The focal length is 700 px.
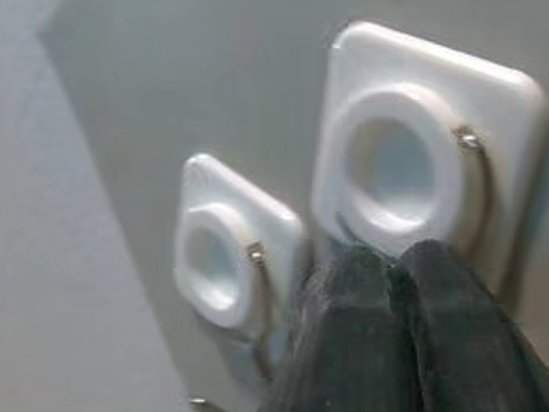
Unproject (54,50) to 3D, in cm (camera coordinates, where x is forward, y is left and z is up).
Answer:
(22.0, 6.7, 4.7)

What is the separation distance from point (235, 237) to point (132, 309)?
8.5 centimetres

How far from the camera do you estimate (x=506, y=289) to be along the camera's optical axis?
0.110m

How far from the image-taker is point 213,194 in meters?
0.163

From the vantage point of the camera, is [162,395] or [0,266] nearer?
[162,395]

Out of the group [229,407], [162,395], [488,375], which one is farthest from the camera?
[162,395]

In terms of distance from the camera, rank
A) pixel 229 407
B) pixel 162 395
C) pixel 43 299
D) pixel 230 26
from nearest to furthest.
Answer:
1. pixel 230 26
2. pixel 229 407
3. pixel 162 395
4. pixel 43 299

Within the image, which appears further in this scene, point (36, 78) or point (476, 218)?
point (36, 78)

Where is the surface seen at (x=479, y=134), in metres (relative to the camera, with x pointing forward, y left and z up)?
(0.104, -0.032, 0.011)

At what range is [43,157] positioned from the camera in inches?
9.84

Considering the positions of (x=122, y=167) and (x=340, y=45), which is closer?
(x=340, y=45)

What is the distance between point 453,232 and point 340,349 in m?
0.046

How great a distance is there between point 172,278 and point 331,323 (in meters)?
0.132

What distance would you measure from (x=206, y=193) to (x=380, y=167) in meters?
0.058

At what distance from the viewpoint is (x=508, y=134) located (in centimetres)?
10.1

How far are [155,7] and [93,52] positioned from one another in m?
0.037

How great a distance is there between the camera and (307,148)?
0.459 ft

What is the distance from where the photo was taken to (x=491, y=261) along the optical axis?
0.109 m

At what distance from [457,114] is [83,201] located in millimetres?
161

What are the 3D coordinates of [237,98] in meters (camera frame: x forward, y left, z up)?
(0.156, 0.008, 0.024)

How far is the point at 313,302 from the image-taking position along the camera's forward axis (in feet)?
0.278

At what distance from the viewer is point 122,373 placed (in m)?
0.245

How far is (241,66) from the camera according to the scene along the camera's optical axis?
0.502ft
